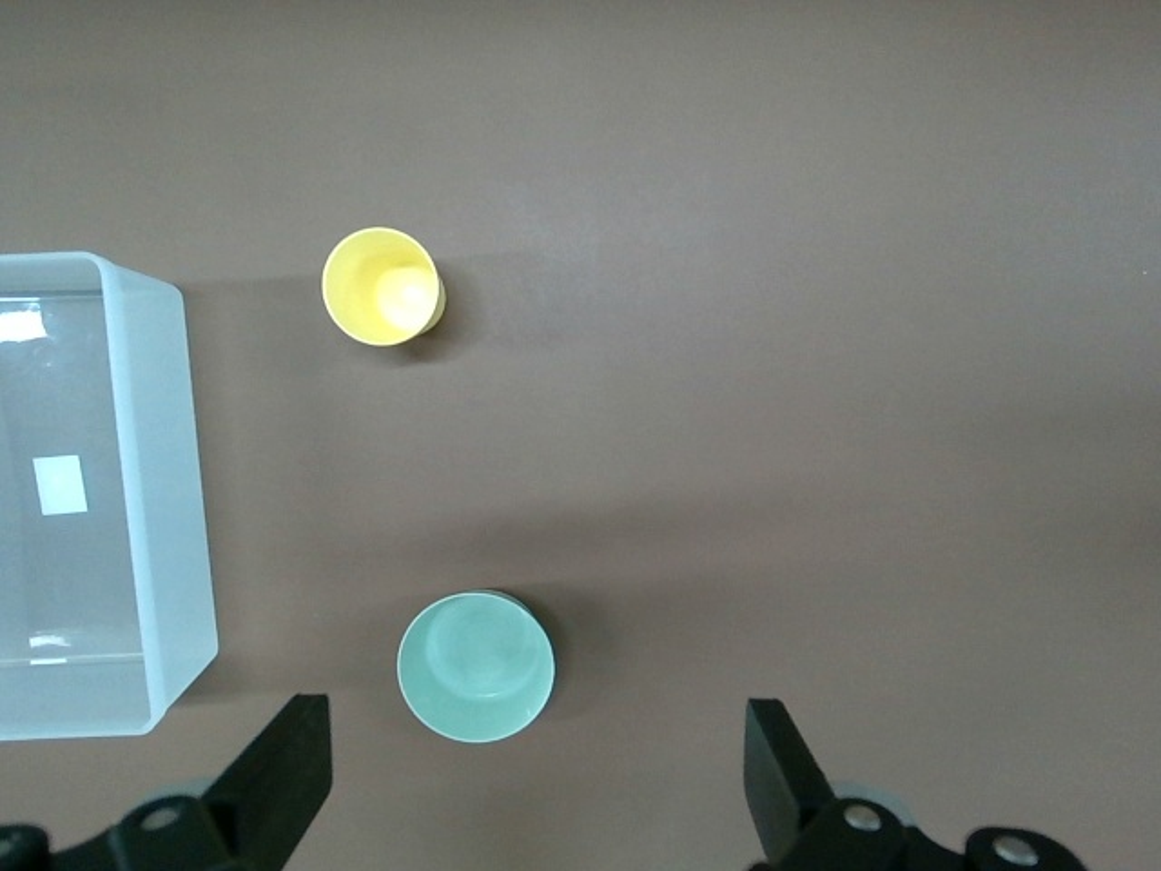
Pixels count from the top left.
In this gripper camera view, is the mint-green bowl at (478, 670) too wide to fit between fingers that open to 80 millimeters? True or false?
True
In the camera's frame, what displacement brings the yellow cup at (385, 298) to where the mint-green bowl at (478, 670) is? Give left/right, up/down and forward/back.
65 millimeters to the right, 299 millimeters down, 40 millimeters forward
